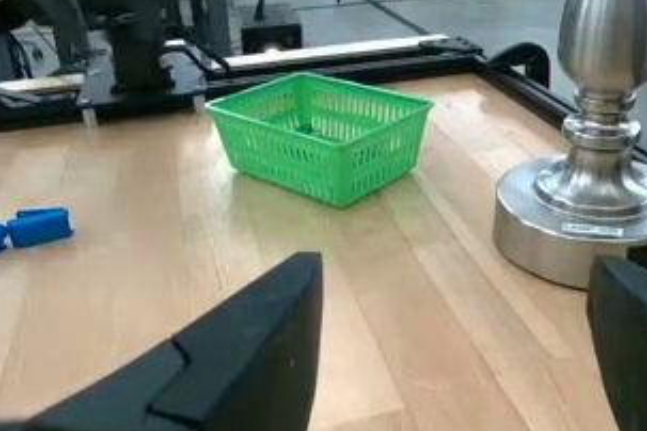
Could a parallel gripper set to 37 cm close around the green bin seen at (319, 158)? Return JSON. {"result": true}
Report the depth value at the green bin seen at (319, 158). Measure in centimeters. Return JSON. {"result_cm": 48.8}
